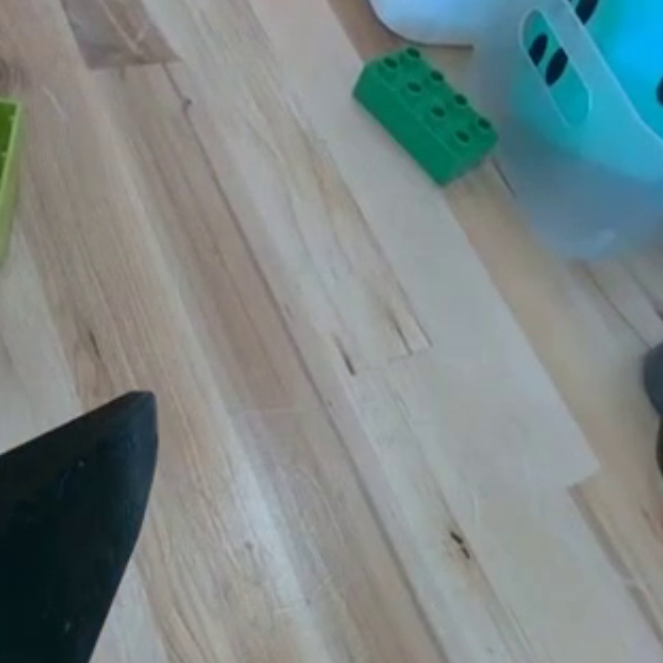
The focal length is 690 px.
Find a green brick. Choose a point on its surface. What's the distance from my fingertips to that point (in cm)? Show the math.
Where the fingertips would meet: pixel (414, 424), depth ≈ 10.9 cm
Green brick: pixel (419, 109), depth ≈ 31.3 cm
Forward = object depth - fingertip depth = 31.3 - 10.9 = 20.4 cm
Right of the fingertips ≈ 2.2 cm
Down from the fingertips ≈ -10.8 cm
Distance = √(forward² + right² + down²) = √(20.4² + 2.2² + (-10.8)²) = 23.2 cm
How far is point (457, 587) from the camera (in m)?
0.232
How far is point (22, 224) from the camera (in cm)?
24.6
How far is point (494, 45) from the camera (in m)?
0.334
